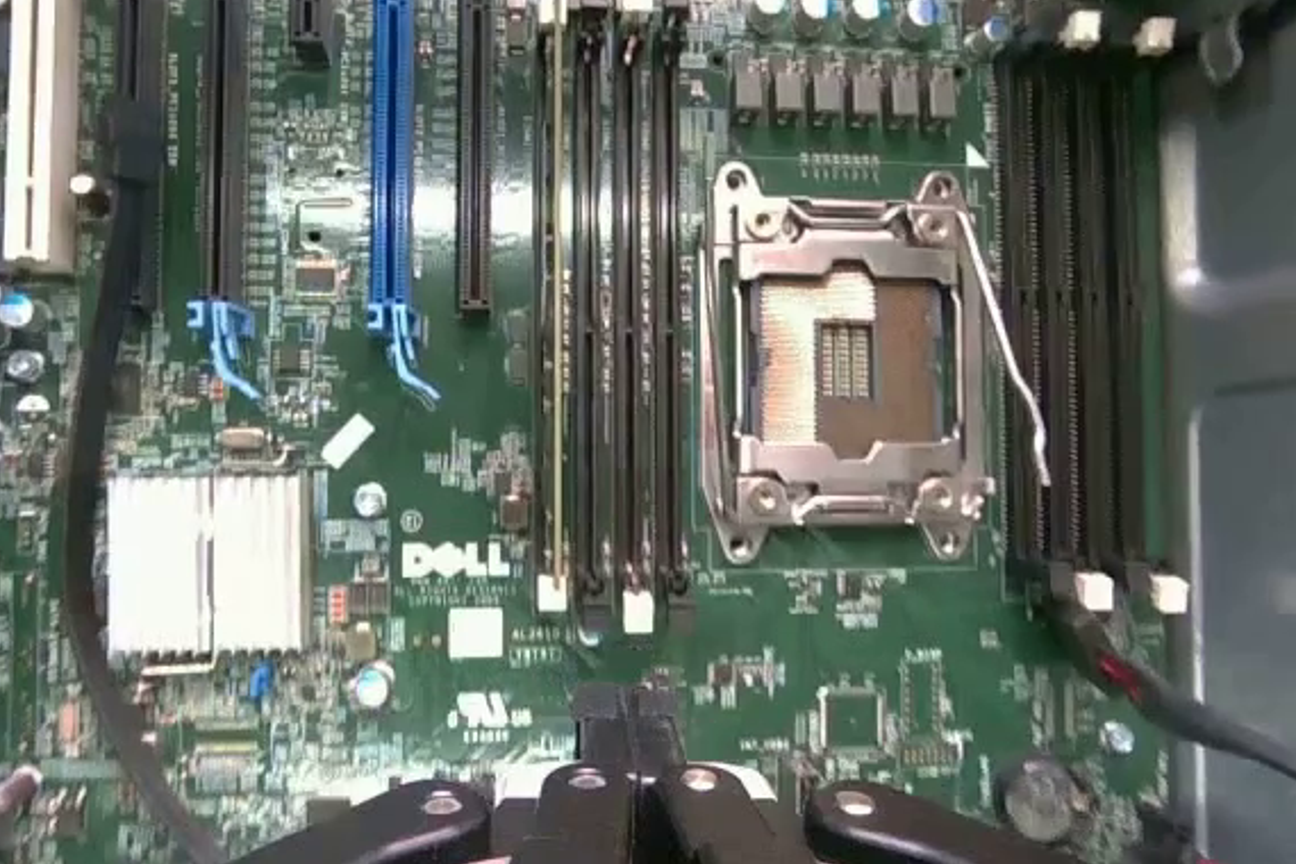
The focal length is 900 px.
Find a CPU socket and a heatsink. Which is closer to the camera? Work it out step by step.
CPU socket: at (842, 358), depth ≈ 23.2 cm
Heatsink: at (210, 546), depth ≈ 20.9 cm
Comparison: 20.9 < 23.2
Closer to the camera: heatsink
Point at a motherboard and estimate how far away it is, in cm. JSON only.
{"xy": [615, 319], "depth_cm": 22.5}
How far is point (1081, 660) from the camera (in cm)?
22.3
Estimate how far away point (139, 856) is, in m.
0.21
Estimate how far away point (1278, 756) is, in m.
0.17
